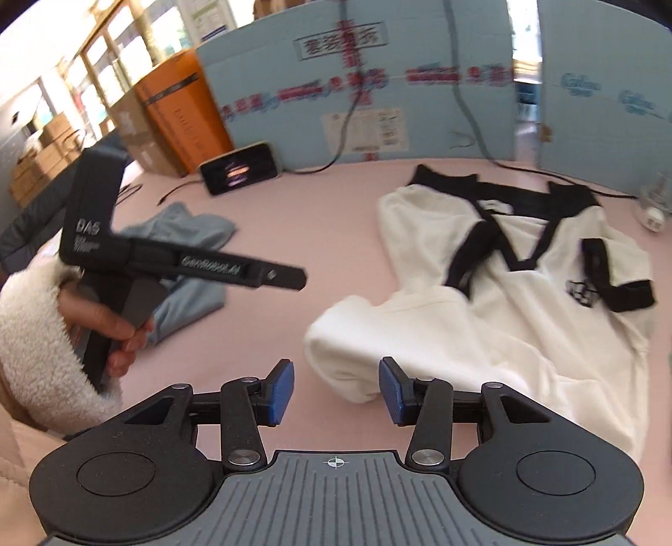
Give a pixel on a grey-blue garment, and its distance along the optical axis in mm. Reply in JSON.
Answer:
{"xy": [192, 300], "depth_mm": 344}

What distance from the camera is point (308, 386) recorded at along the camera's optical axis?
0.26 metres

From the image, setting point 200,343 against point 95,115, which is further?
point 95,115

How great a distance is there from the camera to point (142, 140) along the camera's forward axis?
0.67m

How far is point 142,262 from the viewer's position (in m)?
0.15

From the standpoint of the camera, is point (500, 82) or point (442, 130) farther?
point (442, 130)

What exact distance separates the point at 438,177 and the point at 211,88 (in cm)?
40.1

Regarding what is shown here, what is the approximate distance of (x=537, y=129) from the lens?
0.34 metres

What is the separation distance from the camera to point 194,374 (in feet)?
0.96

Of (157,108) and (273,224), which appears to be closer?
(273,224)

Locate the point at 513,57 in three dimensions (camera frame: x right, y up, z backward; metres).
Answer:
(0.231, 0.305, -0.278)

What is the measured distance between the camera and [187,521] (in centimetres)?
3.7

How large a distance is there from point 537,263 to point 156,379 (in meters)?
0.43

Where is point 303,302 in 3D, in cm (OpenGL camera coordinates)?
(-3.5, -1.3, -32.1)

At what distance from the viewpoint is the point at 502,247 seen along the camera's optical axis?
0.914ft

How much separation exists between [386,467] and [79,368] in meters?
0.21

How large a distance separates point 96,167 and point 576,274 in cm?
40.7

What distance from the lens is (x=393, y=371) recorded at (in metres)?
0.10
